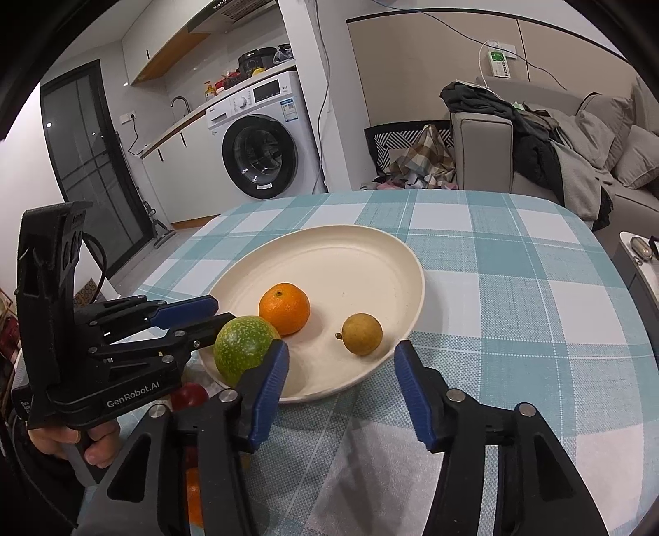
How much greater is the camera distance to the spot at pixel (213, 203) than to the spot at pixel (277, 443) in millimeters? Number only.
1525
How far would I have to move to get from the spot at pixel (134, 329) to the spot at pixel (548, 282) in a straight line in millimeters? Number only.
357
depth from camera for the spot at pixel (349, 117)
Give it in millimeters. Number only.
1081
What distance is there between the spot at pixel (229, 211) and the spot at pixel (213, 203) in millimeters? Number only.
1433
what is distance of the spot at pixel (548, 282) to the camera
Give it in millimeters. Number only.
177
Now determine: the spot at pixel (229, 211) or the spot at pixel (427, 332), which is farther from the camera?
spot at pixel (229, 211)
Please give distance of the spot at pixel (277, 443) from the spot at pixel (427, 332). Give it in millimeters. Number only.
130
